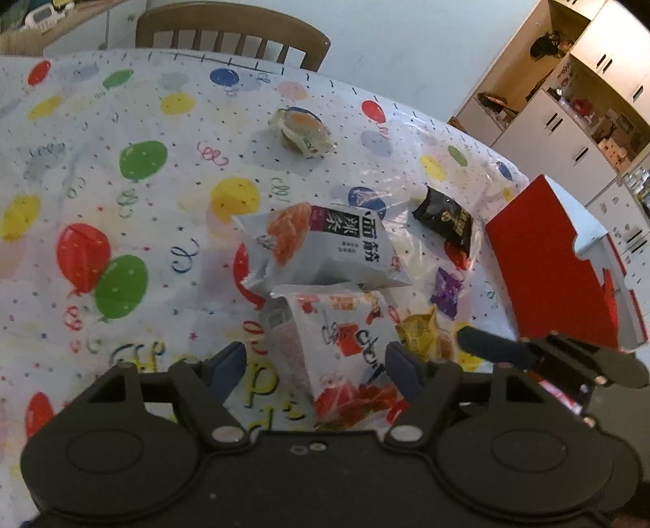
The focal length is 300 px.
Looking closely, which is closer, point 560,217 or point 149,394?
point 149,394

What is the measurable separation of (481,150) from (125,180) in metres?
0.579

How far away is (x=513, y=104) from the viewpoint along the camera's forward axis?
83.48 inches

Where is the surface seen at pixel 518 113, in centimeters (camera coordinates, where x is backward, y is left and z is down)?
(-196.4, -177.9, -145.3)

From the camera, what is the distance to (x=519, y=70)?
192.3 cm

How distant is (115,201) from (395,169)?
28.3 centimetres

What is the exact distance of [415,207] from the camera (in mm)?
299

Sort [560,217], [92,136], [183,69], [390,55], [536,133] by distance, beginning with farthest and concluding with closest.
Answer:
[536,133]
[390,55]
[183,69]
[560,217]
[92,136]

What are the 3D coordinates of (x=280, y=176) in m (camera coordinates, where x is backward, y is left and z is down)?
(-0.250, 0.033, -0.086)

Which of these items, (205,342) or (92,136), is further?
(92,136)

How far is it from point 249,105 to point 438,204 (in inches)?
8.99

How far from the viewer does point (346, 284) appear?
19.1 cm

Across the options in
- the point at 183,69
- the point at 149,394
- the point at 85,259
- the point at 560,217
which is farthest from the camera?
the point at 183,69

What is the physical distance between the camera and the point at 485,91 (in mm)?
2239

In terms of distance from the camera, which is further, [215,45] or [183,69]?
[215,45]

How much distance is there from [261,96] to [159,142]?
148 mm

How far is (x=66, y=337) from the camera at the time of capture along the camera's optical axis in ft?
0.387

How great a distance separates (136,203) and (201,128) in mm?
109

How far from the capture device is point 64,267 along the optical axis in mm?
132

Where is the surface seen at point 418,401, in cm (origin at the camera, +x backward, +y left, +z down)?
(-7.3, -2.7, 3.3)

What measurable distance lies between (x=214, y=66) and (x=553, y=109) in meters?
2.455

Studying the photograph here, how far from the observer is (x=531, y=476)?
0.126 feet

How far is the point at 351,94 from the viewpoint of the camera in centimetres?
39.3
